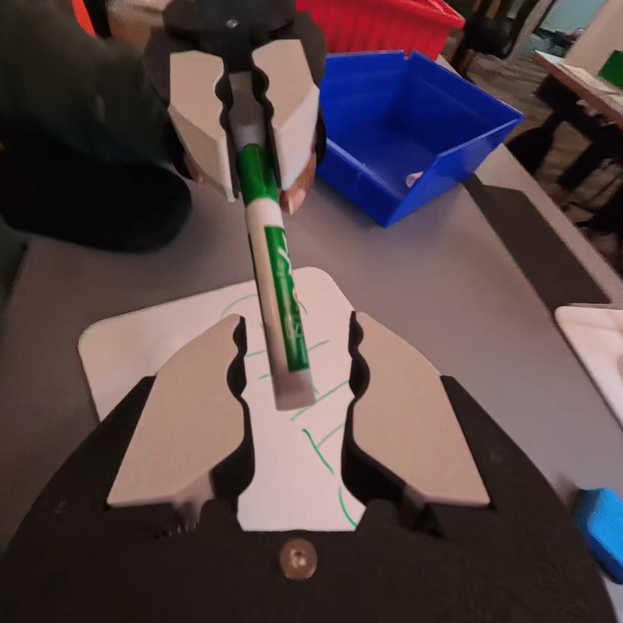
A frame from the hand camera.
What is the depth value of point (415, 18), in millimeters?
About 673 millimeters.
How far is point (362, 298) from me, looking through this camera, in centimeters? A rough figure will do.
Around 33 centimeters.
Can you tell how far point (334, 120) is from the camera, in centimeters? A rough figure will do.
It's roughly 51 centimeters from the lens.
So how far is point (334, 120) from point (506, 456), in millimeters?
545 millimeters or so.
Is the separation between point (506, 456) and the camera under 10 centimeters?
yes
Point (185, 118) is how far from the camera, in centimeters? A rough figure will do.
About 14 centimeters.
